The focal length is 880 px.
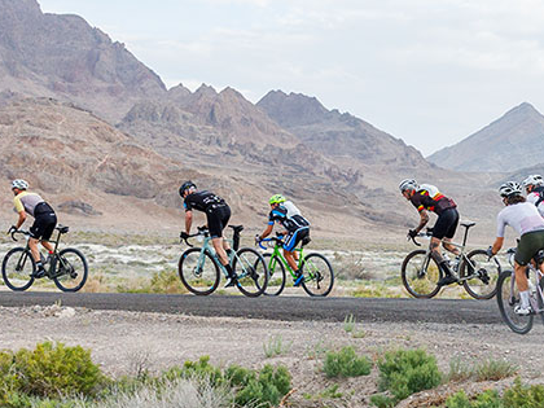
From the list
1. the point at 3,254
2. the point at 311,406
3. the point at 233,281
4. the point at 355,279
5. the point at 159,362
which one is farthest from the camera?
the point at 3,254

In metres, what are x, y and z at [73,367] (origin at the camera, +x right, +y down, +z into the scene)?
(-2.51, 2.07, 11.22)

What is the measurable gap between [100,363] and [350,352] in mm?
3571

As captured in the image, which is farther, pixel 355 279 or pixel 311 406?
pixel 355 279

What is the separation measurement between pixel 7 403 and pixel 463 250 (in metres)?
8.44

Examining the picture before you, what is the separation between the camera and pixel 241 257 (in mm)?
17844

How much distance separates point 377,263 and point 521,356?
24.9 meters

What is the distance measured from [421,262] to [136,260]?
815 inches

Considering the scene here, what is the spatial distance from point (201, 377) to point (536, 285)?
4.86m

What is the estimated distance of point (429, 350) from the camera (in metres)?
12.0

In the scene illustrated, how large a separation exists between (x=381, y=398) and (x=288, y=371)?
1665mm

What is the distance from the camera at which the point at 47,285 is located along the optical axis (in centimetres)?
2151

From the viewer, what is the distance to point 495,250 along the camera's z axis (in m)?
12.5

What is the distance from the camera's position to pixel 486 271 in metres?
15.9

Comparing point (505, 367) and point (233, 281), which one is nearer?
point (505, 367)

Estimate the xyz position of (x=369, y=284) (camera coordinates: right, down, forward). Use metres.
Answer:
(2.67, 2.19, 23.79)

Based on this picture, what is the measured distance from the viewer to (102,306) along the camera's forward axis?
17014 mm

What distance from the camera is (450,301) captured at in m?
16.2

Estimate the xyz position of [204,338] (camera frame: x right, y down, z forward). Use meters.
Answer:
(-1.06, 2.12, 13.81)

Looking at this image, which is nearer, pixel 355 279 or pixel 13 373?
pixel 13 373

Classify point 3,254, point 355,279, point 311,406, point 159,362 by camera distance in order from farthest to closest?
point 3,254
point 355,279
point 159,362
point 311,406

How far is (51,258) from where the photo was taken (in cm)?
1873

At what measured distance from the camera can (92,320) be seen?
15559 mm
